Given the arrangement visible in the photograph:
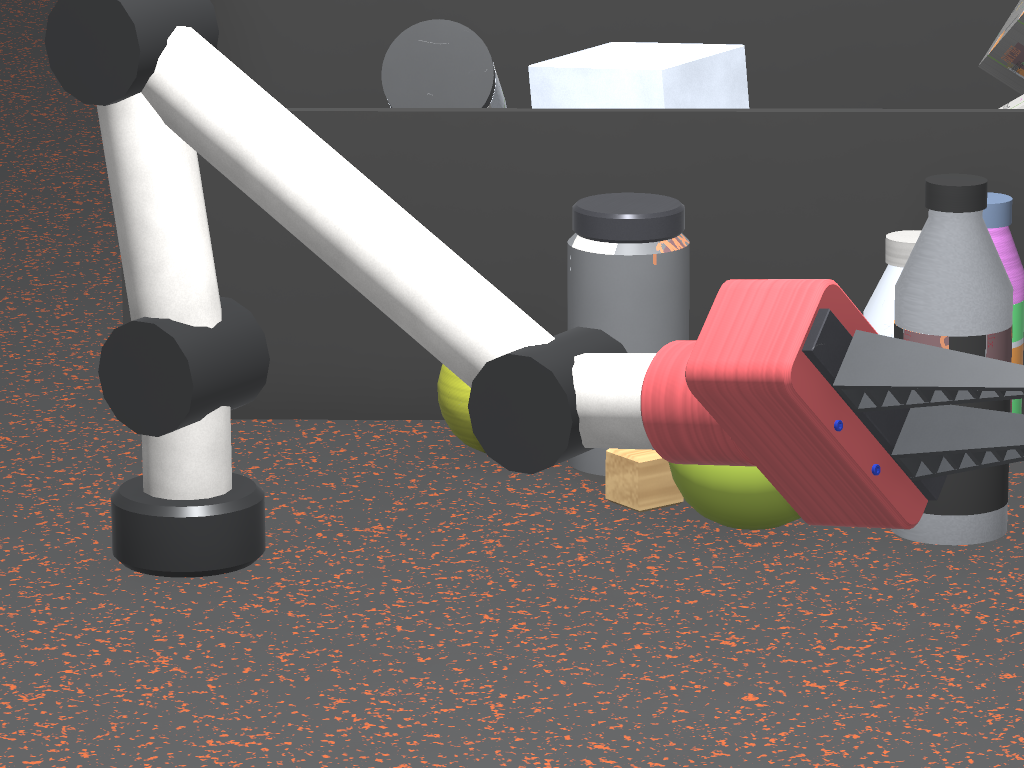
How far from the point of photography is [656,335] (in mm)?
2109

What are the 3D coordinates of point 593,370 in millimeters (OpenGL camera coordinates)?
(37, 6, -1883)

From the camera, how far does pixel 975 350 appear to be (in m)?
2.00

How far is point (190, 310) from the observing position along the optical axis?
1.96 metres

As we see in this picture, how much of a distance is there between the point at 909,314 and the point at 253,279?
15.95 inches

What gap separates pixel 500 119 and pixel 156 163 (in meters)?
0.31

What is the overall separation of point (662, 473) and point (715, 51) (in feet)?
1.27

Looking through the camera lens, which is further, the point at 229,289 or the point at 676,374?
the point at 229,289

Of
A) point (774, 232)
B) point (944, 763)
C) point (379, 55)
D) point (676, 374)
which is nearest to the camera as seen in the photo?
point (944, 763)

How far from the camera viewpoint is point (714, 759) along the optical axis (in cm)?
173.0

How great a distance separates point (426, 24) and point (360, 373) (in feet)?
0.66

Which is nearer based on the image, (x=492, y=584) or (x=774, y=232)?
(x=492, y=584)

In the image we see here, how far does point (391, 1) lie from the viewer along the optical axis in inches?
102.24

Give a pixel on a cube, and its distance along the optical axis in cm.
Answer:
(640, 480), 207.7 cm

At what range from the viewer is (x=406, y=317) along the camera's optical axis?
6.290 feet

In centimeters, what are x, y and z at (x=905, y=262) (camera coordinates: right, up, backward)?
(19.7, 6.1, -208.8)

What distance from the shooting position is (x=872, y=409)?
177.6 cm

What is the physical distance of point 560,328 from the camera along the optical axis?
224.3cm
